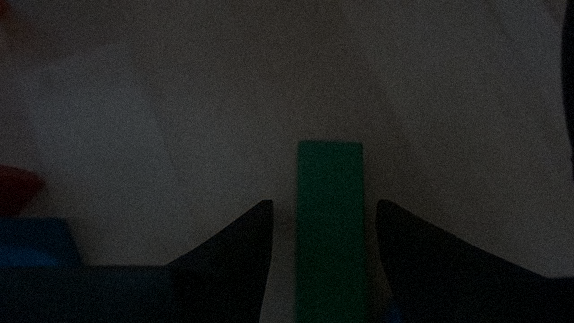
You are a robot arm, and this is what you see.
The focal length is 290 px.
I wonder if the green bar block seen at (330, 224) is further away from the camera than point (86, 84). No.
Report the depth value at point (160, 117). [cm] 12.0 centimeters.
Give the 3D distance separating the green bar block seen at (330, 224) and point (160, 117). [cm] 8.1 centimeters.
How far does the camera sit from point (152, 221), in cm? 11.2 centimeters.
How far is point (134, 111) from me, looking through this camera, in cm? 12.0 centimeters.
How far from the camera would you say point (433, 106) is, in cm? 12.6 centimeters.
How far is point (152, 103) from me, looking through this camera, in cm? 12.1 centimeters.
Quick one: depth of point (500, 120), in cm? 12.6 centimeters.
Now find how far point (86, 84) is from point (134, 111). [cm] 2.4 centimeters.
